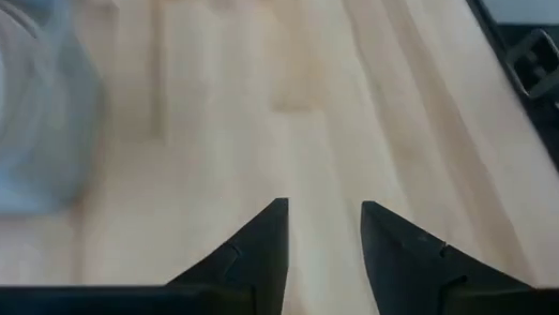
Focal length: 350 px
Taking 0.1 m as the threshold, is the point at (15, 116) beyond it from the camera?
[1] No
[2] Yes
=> 2
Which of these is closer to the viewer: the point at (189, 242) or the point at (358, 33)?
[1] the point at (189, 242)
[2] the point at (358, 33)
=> 1
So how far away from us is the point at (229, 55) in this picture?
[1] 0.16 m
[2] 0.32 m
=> 2
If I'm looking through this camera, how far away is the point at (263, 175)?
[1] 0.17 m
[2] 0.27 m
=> 2
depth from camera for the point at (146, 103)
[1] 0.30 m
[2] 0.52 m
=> 1
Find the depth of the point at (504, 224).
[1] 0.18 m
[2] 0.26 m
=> 2
